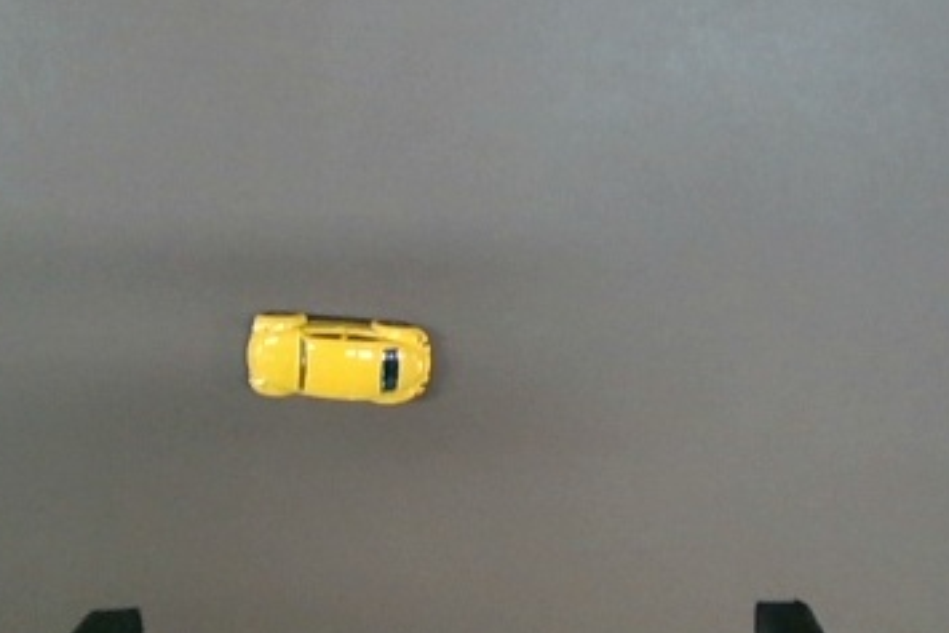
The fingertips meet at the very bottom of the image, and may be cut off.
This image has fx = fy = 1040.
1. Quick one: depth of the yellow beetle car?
57 centimeters.
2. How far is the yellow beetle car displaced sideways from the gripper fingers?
9 centimeters to the left.
